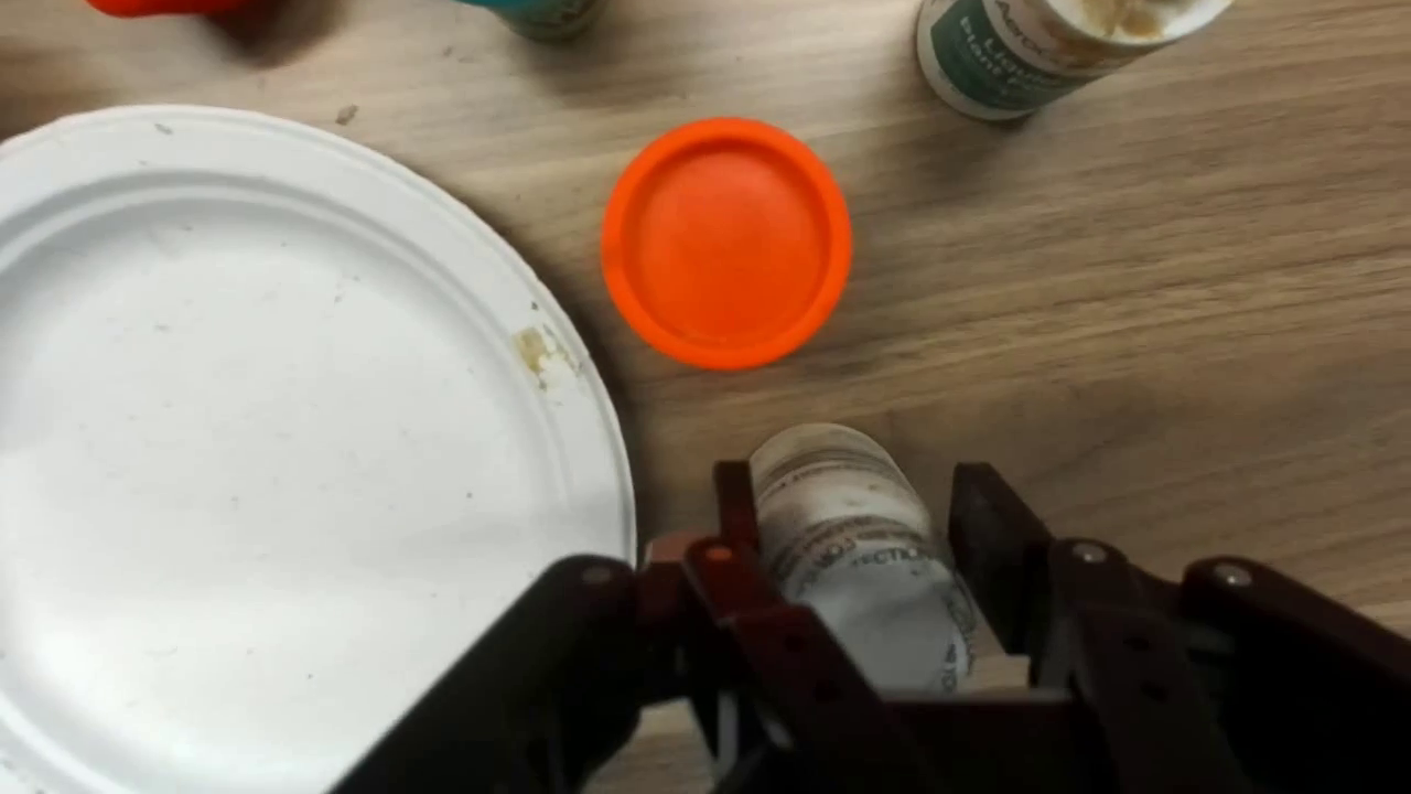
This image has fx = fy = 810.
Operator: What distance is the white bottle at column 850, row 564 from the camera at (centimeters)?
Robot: Around 15.1 centimeters
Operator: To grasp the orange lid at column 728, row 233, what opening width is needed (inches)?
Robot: Around 2.0 inches
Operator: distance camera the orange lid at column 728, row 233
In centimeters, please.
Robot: Around 16.6 centimeters
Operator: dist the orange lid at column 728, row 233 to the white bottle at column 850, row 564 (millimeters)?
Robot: Around 70 millimeters
